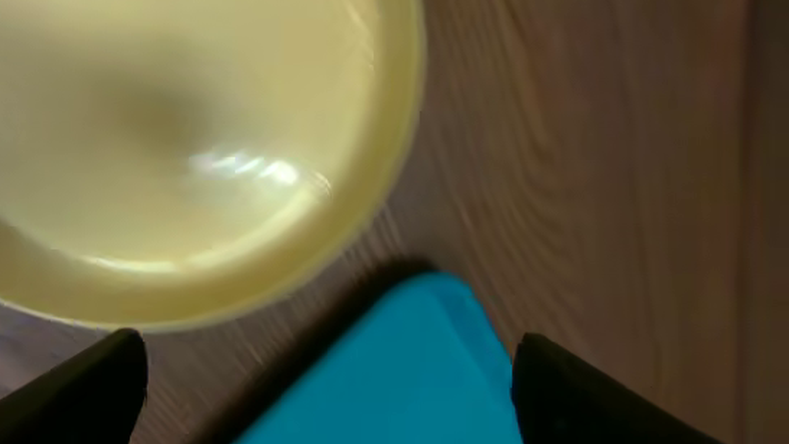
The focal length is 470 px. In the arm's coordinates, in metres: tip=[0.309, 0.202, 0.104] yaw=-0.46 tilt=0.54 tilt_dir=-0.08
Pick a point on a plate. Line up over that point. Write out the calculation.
Plate: pixel (127, 114)
Spot straight below the gripper: (191, 205)
Offset right in the image ≈ -0.021 m
Offset up in the image ≈ 0.038 m
Image right, in the arm's axes = (cos(yaw), sin(yaw)) = (cos(-0.46), sin(-0.46)) = (0.896, -0.444)
Image up, in the arm's axes = (-sin(yaw), cos(yaw)) = (0.444, 0.896)
Move = offset right × image right + offset up × image up = -0.021 × (0.896, -0.444) + 0.038 × (0.444, 0.896) = (-0.002, 0.043) m
New position = tip + move = (0.309, 0.202) + (-0.002, 0.043) = (0.307, 0.245) m
Length of the move = √((-0.002)² + 0.043²) = 0.043 m
Lined up before the move (within 0.02 m)? 0.043 ≥ 0.02, so no
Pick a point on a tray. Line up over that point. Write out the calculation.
Tray: pixel (407, 374)
Spot straight below the gripper: (191, 205)
Offset right in the image ≈ 0.119 m
Offset up in the image ≈ -0.123 m
Image right, in the arm's axes = (cos(yaw), sin(yaw)) = (cos(-0.46), sin(-0.46)) = (0.896, -0.444)
Image up, in the arm's axes = (-sin(yaw), cos(yaw)) = (0.444, 0.896)
Move = offset right × image right + offset up × image up = 0.119 × (0.896, -0.444) + (-0.123) × (0.444, 0.896) = (0.052, -0.163) m
New position = tip + move = (0.309, 0.202) + (0.052, -0.163) = (0.361, 0.039) m
Length of the move = √(0.052² + (-0.163)²) = 0.171 m
Lined up before the move (within 0.02 m)? 0.171 ≥ 0.02, so no
